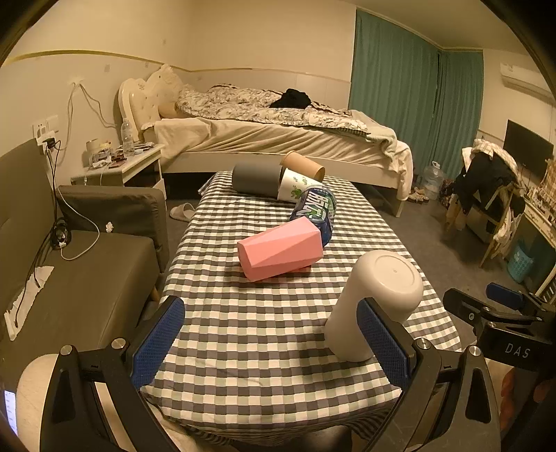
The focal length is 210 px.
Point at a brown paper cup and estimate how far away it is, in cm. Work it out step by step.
Location: (302, 165)
Edges: (284, 157), (325, 174)
Size in pixels = √((325 − 284)² + (174 − 157)²) = 44 px
Actual size ≈ 10.3 cm
Distance from the camera = focal length × actual size / size in pixels = 210 × 10.3 / 44 = 49.2 cm
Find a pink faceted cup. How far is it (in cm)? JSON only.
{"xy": [280, 250], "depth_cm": 24.5}
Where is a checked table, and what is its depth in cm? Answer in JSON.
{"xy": [264, 327], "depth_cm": 21.3}
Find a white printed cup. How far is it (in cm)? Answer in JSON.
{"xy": [295, 186], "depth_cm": 40.4}
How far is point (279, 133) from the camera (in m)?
1.200
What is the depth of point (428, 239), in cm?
133.2
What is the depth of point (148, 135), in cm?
114.8
